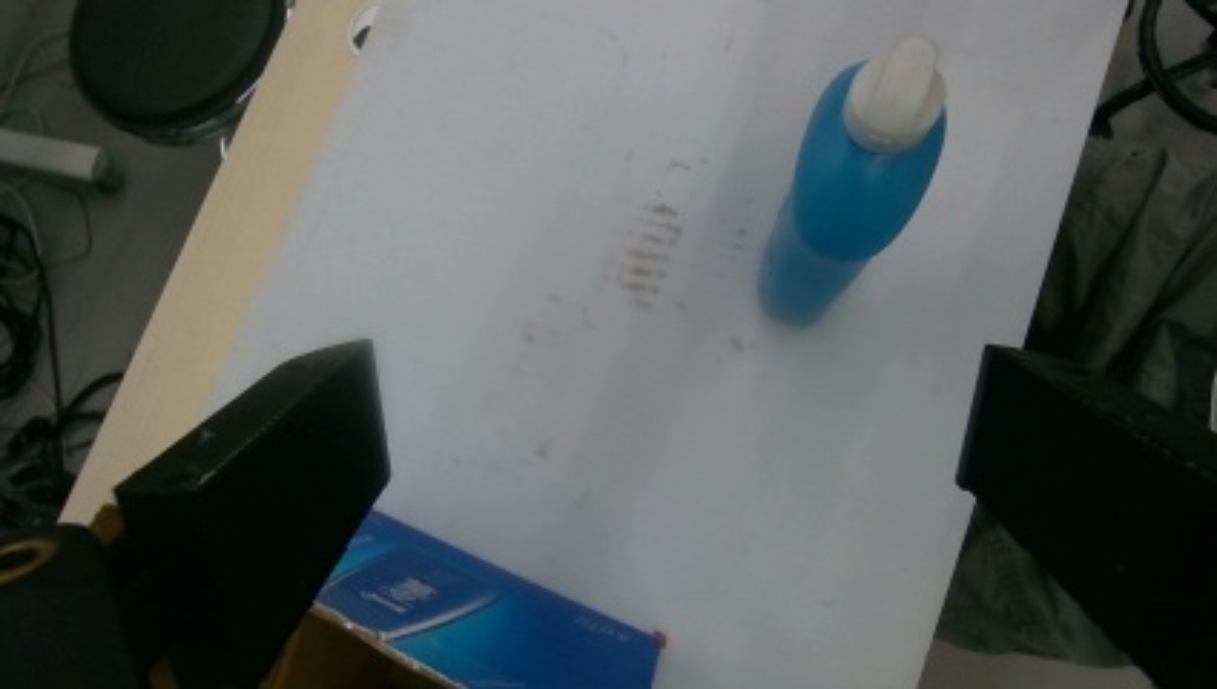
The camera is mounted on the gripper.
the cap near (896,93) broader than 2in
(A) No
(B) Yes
(A) No
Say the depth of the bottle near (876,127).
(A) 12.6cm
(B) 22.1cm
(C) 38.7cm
(B) 22.1cm
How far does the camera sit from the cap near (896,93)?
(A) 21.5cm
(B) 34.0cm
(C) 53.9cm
(A) 21.5cm
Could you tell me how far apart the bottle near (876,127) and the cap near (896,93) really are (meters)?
0.012m
